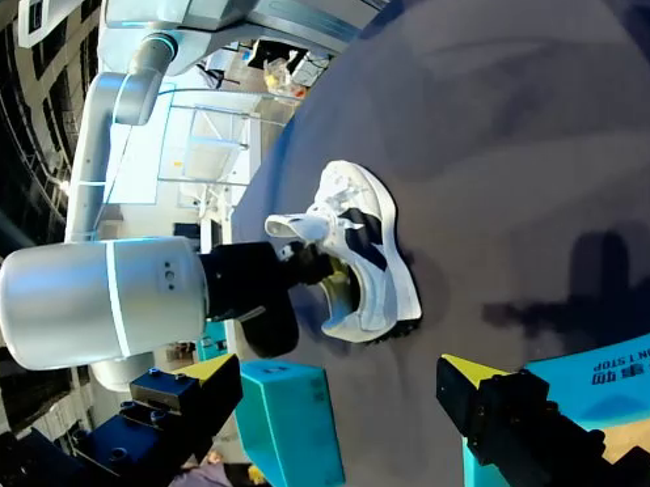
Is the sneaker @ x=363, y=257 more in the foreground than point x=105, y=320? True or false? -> False.
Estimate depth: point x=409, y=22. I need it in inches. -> 13.9 in.
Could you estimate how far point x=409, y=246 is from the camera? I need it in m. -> 0.365 m.
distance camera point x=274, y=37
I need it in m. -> 0.744 m.
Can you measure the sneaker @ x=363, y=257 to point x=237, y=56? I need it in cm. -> 310.2 cm.
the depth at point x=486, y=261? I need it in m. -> 0.266 m.
